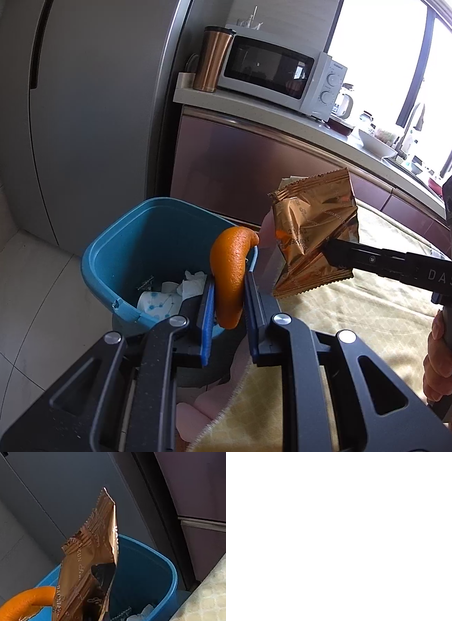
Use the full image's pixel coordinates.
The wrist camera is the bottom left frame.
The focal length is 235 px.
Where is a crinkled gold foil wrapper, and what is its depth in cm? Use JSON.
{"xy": [87, 575], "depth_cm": 11.5}
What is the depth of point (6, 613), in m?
0.170
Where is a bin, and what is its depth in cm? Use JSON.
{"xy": [152, 583], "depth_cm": 33.3}
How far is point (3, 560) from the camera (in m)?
1.361
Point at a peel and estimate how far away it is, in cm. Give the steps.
Pixel: (18, 605)
Edges: (10, 598), (26, 619)
Apparent size = √((26 − 10)² + (619 − 598)²) = 26 px
Actual size ≈ 2.0 cm
Distance = focal length × actual size / apparent size = 235 × 2.0 / 26 = 18.1 cm
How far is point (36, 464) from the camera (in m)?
0.722
